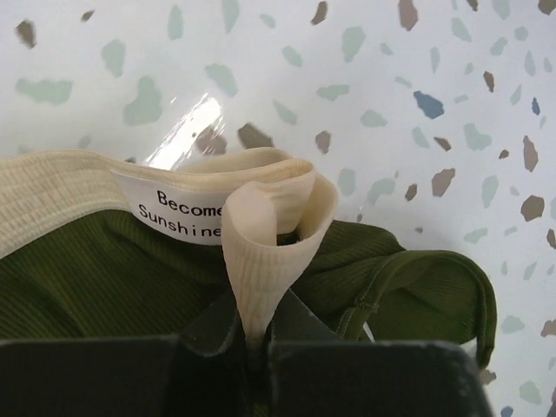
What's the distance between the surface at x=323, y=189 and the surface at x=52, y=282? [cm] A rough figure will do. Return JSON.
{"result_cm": 11}
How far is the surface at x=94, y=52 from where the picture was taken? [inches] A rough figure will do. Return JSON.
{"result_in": 5}
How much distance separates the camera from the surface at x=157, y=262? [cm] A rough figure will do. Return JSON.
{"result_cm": 14}
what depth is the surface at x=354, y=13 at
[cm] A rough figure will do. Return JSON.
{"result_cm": 18}
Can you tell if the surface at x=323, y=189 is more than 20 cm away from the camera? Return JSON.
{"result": false}
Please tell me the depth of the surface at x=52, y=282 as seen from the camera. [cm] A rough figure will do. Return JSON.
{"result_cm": 13}
